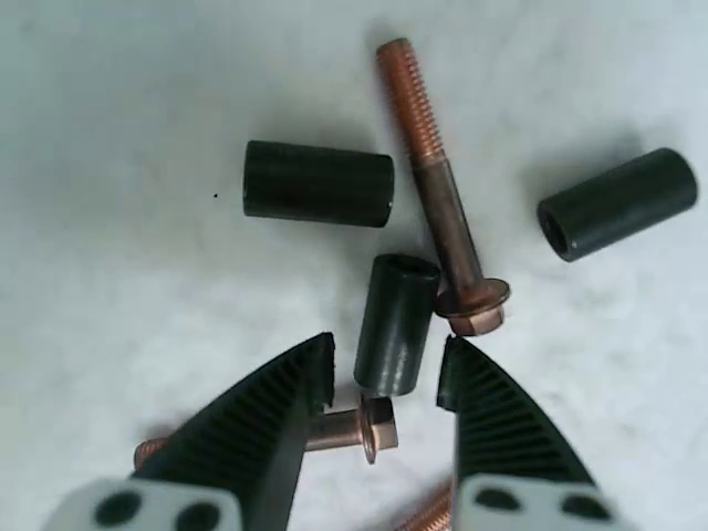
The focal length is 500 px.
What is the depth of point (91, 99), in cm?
11.7
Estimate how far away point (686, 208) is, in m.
0.130
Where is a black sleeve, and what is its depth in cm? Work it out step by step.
Position in the image: (397, 323)
Edge pixels: (378, 398), (410, 255)
Apparent span = sqrt((410 - 378)^2 + (398 - 255)^2) = 147 px
True span: about 3.9 cm
Depth = focal length * true span / apparent span = 500 * 3.9 / 147 = 13.3 cm
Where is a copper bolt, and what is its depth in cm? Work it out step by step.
Position in the image: (439, 184)
Edge pixels: (410, 43), (482, 333)
Apparent span = sqrt((482 - 410)^2 + (333 - 43)^2) = 299 px
True span: about 7.3 cm
Depth = focal length * true span / apparent span = 500 * 7.3 / 299 = 12.2 cm
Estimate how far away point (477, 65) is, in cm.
12.7
